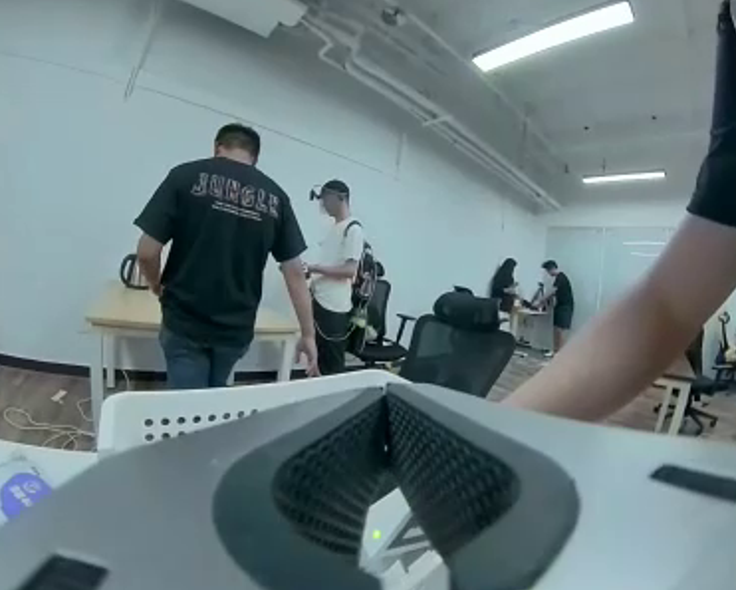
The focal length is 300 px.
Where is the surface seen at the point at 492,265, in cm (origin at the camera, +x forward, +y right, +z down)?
(468.7, 205.8, -44.9)

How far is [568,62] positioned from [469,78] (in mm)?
1237

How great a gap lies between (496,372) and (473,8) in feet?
10.49

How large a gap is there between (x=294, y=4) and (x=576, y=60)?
10.303 feet

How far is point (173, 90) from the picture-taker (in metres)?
1.80

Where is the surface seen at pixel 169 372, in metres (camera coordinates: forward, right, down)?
(1.019, -0.728, 0.308)

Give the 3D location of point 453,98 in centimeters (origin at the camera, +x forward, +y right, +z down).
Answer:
(308.8, 105.1, -239.7)

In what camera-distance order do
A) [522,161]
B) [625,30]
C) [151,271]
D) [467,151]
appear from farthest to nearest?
[522,161], [467,151], [625,30], [151,271]

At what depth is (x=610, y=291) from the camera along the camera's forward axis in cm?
436.6

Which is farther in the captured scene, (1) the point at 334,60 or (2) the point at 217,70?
(1) the point at 334,60

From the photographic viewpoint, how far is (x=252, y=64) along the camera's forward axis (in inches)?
82.09

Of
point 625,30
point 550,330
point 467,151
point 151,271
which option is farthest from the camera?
point 550,330

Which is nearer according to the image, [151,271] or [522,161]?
[151,271]

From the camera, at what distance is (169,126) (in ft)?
6.11

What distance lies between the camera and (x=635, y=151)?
11.815ft

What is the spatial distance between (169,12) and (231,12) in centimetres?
57.3

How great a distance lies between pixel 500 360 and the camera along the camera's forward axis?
122.6 centimetres

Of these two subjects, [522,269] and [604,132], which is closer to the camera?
[604,132]

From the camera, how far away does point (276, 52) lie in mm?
2165

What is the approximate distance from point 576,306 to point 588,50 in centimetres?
419.2

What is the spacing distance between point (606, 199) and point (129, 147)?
6.82 meters

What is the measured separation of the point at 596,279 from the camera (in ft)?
14.95

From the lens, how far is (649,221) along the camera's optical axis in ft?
12.67
